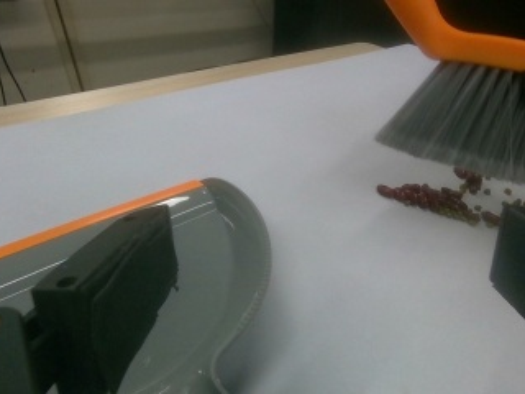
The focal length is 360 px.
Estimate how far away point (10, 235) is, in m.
0.217
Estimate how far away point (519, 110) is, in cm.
20.8
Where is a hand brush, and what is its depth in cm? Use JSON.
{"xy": [466, 123], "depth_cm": 21.0}
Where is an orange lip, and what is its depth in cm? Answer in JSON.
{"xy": [41, 237], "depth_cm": 21.2}
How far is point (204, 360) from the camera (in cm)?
16.3
